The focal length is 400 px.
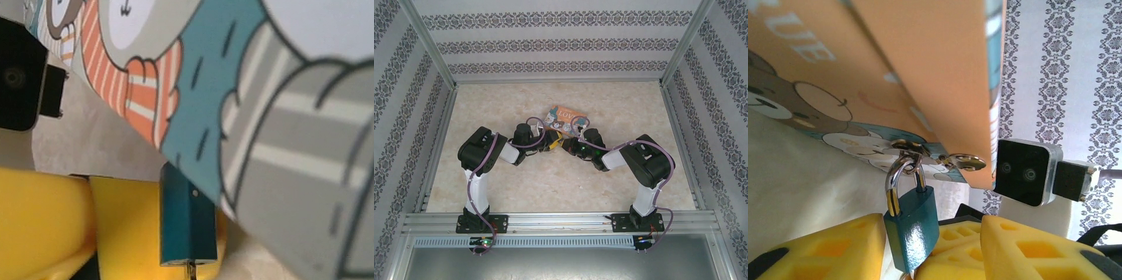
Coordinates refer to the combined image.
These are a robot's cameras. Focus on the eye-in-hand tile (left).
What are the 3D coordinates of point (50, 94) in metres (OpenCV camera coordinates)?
(-0.057, -0.019, 0.167)

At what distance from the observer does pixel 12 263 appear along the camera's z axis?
7.0 cm

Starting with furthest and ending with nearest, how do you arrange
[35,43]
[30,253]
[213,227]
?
[35,43]
[213,227]
[30,253]

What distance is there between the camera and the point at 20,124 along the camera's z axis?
0.511ft

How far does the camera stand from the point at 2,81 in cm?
15.1

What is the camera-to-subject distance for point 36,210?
75 mm

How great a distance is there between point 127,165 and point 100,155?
5.0cm

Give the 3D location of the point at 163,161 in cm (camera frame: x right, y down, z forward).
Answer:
(-1.2, 1.1, 19.9)

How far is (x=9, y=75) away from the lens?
0.153m

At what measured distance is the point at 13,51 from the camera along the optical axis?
15.4 centimetres

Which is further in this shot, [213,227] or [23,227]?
[213,227]

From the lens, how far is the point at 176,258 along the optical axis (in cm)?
8.9

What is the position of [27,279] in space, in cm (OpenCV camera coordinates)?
(-2.9, 2.6, 7.0)

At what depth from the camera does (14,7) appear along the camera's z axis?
67.7 cm

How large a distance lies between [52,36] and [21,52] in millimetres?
54

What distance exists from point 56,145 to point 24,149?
0.781ft

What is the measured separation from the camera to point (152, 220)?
11.2cm

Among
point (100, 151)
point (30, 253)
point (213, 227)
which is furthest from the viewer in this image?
point (100, 151)

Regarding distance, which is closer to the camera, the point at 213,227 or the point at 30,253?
the point at 30,253

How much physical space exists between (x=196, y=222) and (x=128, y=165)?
0.493 feet

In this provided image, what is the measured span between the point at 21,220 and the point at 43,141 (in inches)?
15.11

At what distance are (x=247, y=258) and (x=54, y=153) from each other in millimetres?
295
